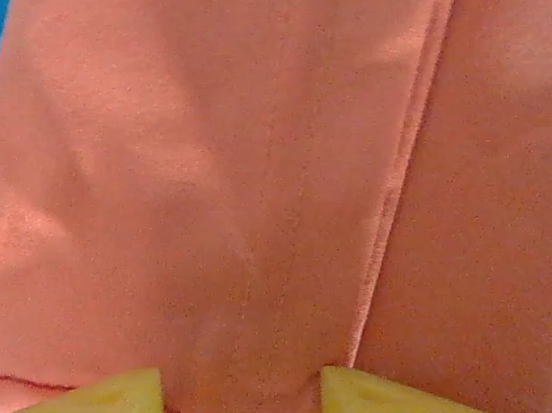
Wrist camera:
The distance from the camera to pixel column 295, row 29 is 7.1 cm.
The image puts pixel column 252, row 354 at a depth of 8.7 cm.
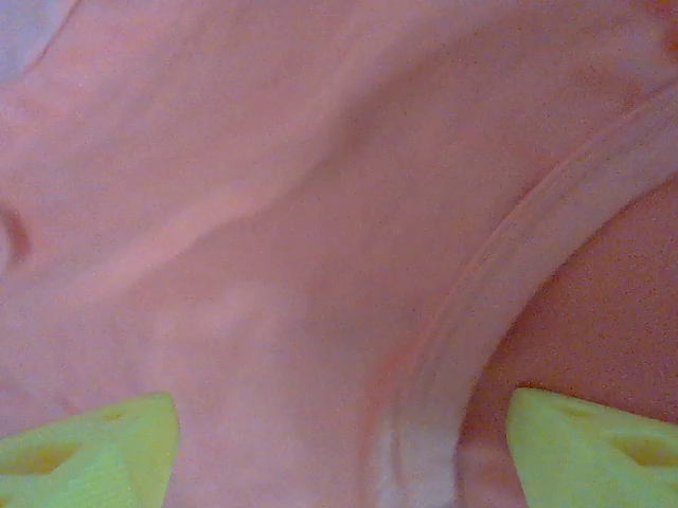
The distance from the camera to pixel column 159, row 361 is 14.8 cm.
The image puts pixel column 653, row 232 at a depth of 7.4 cm.
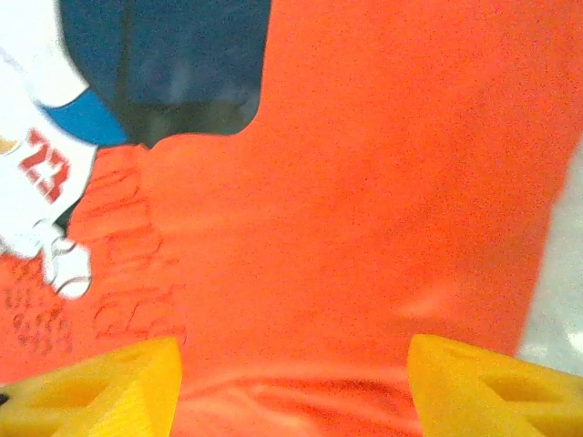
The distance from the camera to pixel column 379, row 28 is 12.0 cm.
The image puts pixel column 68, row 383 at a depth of 7.0 cm.
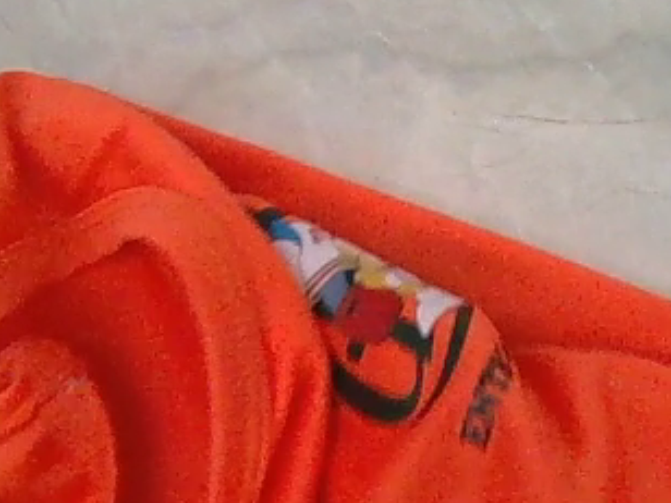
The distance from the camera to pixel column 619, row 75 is 18.9 cm.
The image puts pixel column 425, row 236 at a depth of 19.9 cm.
